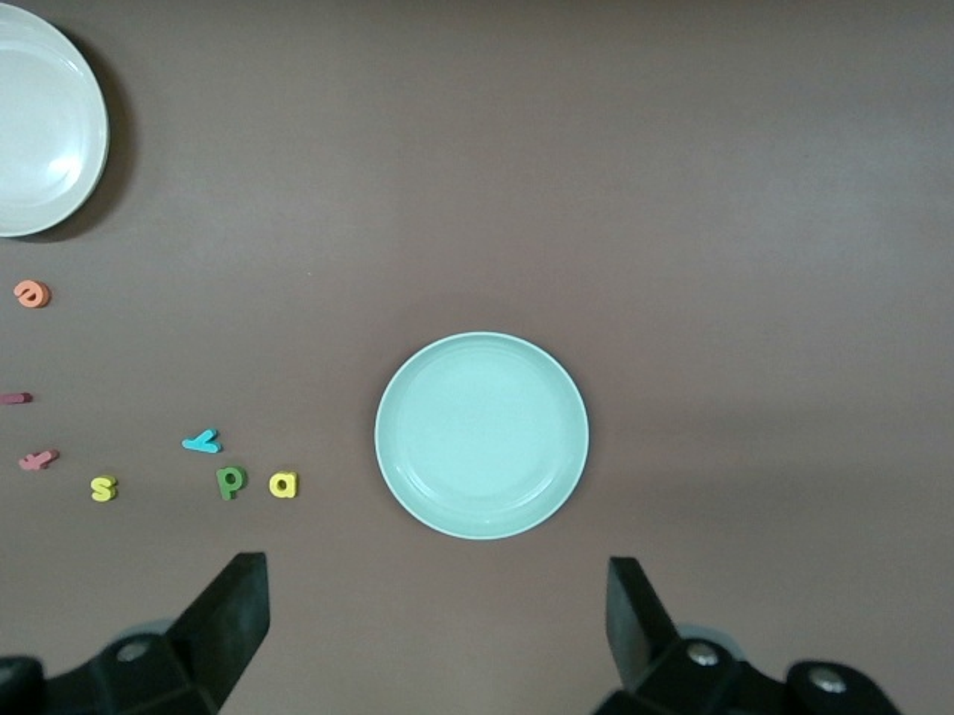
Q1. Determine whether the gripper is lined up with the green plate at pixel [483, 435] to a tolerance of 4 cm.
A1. no

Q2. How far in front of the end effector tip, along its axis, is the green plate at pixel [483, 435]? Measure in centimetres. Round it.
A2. about 39 cm

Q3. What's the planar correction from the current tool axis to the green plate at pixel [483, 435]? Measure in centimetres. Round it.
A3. right: 2 cm / down: 6 cm

